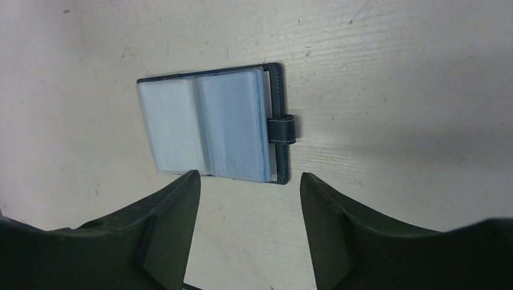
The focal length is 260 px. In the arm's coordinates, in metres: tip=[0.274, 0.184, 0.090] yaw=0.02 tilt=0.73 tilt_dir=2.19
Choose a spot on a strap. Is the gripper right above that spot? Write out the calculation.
Strap: pixel (280, 126)
Going straight down, the gripper lands at: (290, 144)
Offset right in the image ≈ -0.009 m
Offset up in the image ≈ 0.014 m
Image right, in the arm's axes = (cos(yaw), sin(yaw)) = (cos(0.02), sin(0.02)) = (1.000, 0.020)
Image up, in the arm's axes = (-sin(yaw), cos(yaw)) = (-0.020, 1.000)
Move = offset right × image right + offset up × image up = -0.009 × (1.000, 0.020) + 0.014 × (-0.020, 1.000) = (-0.009, 0.014) m
Target = tip + move = (0.274, 0.184) + (-0.009, 0.014) = (0.265, 0.198) m
Length of the move = √((-0.009)² + 0.014²) = 0.017 m
Lined up (within 0.02 m)? 0.017 < 0.02, so yes
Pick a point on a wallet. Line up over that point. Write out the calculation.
Wallet: pixel (221, 127)
Going straight down, the gripper lands at: (290, 144)
Offset right in the image ≈ -0.067 m
Offset up in the image ≈ 0.006 m
Image right, in the arm's axes = (cos(yaw), sin(yaw)) = (cos(0.02), sin(0.02)) = (1.000, 0.020)
Image up, in the arm's axes = (-sin(yaw), cos(yaw)) = (-0.020, 1.000)
Move = offset right × image right + offset up × image up = -0.067 × (1.000, 0.020) + 0.006 × (-0.020, 1.000) = (-0.067, 0.005) m
Target = tip + move = (0.274, 0.184) + (-0.067, 0.005) = (0.207, 0.189) m
Length of the move = √((-0.067)² + 0.005²) = 0.067 m
Lined up to begin with (within 0.02 m)? 0.067 ≥ 0.02, so no
